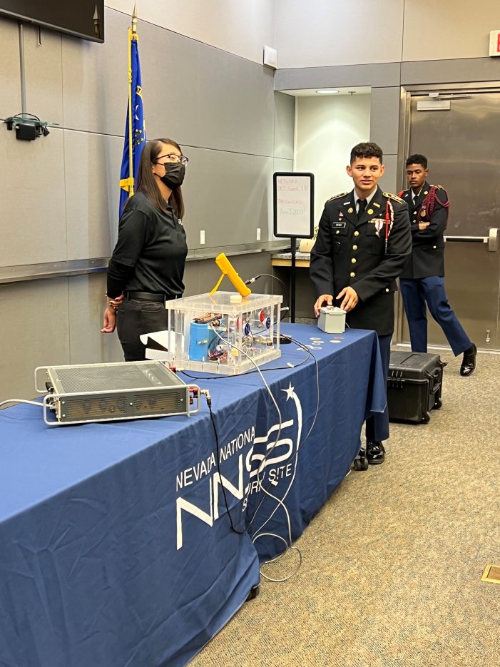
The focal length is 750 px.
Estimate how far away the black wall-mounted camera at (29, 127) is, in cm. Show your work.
Endpoints: (5, 127), (48, 127)
Real size ≈ 22.2 cm
Size in pixels = 48 − 5 = 43 px
Depth = focal length × real size / size in pixels = 750 × 22.2 / 43 = 387.2 cm
